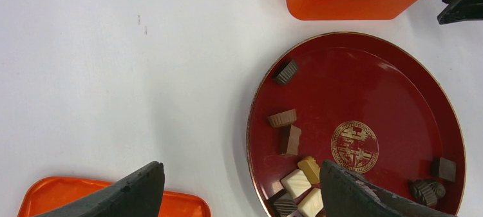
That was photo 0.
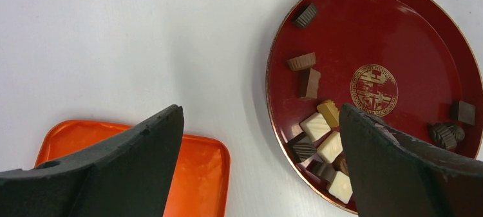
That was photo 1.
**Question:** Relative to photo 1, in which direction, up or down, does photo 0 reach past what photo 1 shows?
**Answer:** Up.

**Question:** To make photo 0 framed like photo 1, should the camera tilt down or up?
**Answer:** Down.

